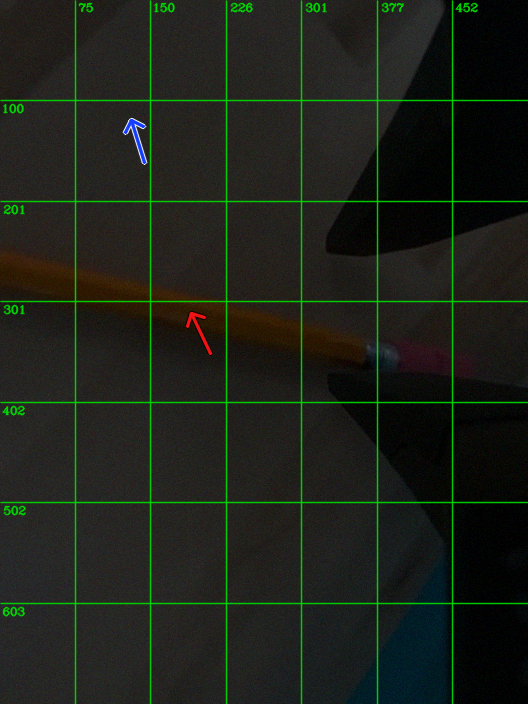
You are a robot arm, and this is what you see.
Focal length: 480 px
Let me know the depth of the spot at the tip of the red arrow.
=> Approximately 4in
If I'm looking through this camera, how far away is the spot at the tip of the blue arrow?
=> Approximately 4in
